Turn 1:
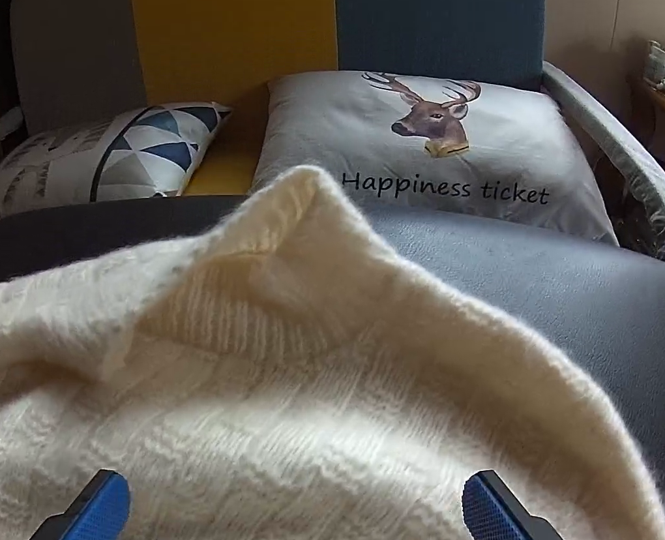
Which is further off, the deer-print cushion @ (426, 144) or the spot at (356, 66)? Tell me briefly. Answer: Farther: the spot at (356, 66)
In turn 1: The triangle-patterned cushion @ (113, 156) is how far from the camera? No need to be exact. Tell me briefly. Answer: Roughly 51 cm from the viewpoint.
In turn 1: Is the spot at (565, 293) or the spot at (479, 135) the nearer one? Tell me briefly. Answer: The spot at (565, 293) is closest.
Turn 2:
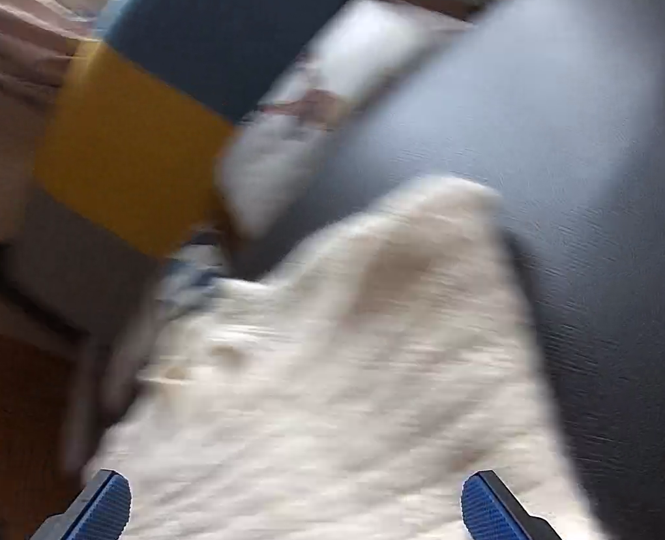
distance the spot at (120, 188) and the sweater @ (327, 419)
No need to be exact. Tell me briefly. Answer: 80 cm
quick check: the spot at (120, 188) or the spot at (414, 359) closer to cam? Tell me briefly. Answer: That would be the spot at (414, 359).
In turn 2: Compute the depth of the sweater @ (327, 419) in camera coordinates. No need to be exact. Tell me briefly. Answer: I'd say 17 cm.
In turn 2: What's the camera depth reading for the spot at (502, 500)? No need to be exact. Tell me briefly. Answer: I'd say 8 cm.
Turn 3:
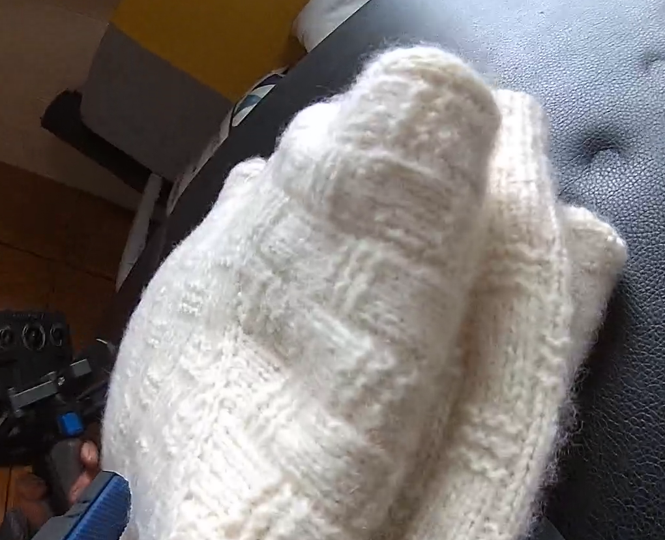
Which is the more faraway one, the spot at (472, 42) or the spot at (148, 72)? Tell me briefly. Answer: That would be the spot at (148, 72).
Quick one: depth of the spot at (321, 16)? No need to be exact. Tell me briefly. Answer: Roughly 72 cm.
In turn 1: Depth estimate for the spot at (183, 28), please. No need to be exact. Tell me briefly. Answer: The camera is 60 cm from the spot at (183, 28).
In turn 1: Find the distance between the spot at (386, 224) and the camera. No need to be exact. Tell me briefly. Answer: Roughly 23 cm from the viewpoint.
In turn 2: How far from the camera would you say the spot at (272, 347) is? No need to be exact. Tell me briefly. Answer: I'd say 22 cm.
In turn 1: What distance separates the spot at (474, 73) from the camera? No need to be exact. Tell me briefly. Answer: Approximately 60 cm.
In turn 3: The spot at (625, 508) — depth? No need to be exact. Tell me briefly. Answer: It's about 9 cm away.
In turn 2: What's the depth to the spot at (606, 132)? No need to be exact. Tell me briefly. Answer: Looks like 13 cm.
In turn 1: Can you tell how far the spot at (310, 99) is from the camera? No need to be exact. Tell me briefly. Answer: I'd estimate 54 cm.
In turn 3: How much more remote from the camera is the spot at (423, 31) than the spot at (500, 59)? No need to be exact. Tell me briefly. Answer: About 8 cm further away.
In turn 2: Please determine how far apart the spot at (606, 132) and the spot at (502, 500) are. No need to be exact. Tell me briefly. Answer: About 15 cm apart.
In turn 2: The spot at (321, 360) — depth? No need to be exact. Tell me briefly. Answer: 19 cm or so.
